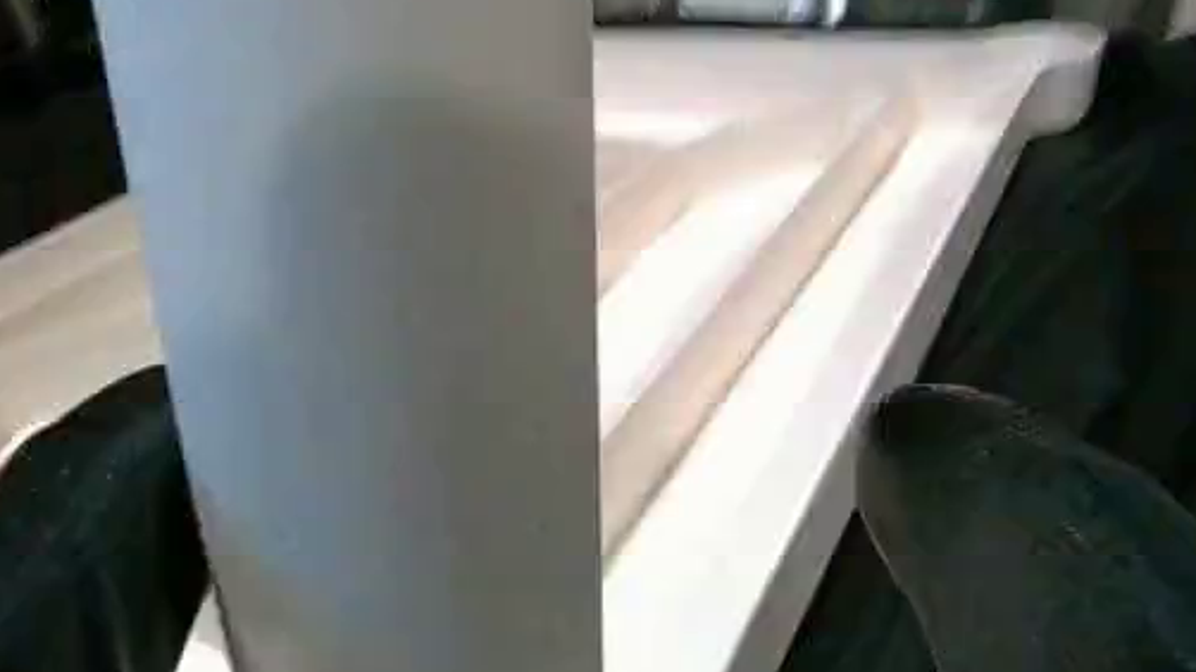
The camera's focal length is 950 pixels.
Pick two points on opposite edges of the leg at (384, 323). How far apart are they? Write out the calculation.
Physical size: about 3.6 cm
Edge pixels: (159, 329), (593, 319)
Size in pixels = sqrt((593 - 159)^2 + (329 - 319)^2) = 434 px
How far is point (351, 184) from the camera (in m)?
0.066
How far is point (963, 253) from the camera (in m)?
0.335
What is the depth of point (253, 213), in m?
0.068
